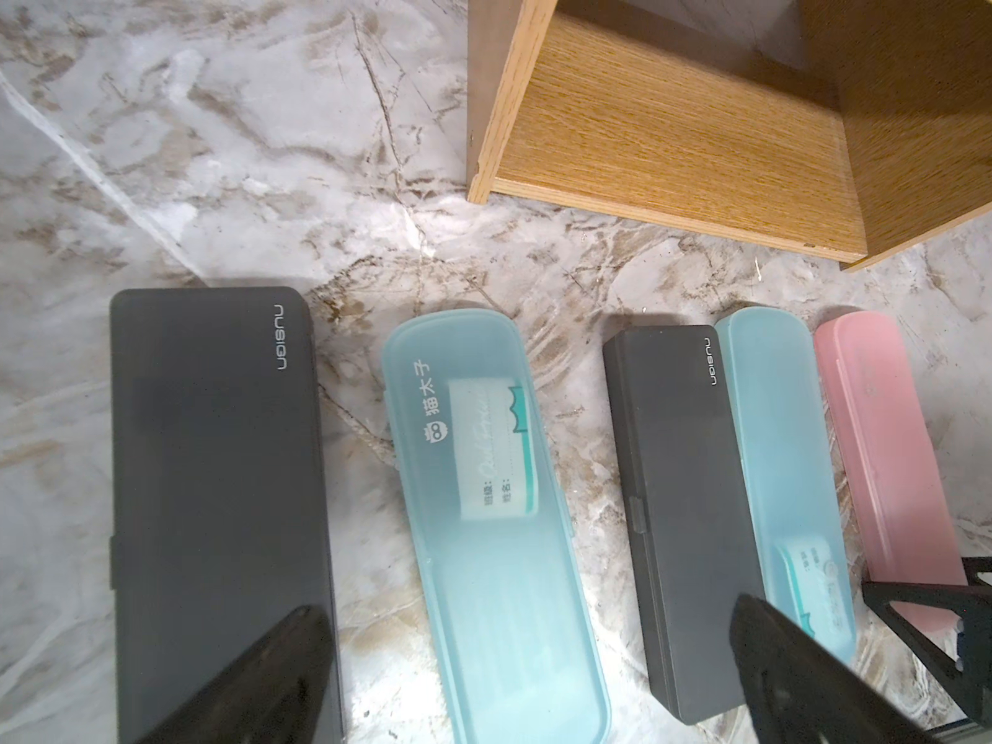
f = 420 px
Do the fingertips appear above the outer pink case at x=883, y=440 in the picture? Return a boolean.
False.
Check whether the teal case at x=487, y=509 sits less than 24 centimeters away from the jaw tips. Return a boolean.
True
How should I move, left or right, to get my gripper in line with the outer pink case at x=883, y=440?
Hmm, right.
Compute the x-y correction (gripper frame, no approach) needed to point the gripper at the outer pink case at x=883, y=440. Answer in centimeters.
You'd move 25.2 centimeters right and 7.8 centimeters down.
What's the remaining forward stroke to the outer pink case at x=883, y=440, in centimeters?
18.7 centimeters from the fingertips.
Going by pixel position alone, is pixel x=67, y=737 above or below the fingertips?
In the picture, pixel x=67, y=737 is below the fingertips.
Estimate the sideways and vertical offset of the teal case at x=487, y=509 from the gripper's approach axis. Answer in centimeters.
You'd move 2.1 centimeters left and 5.2 centimeters down.
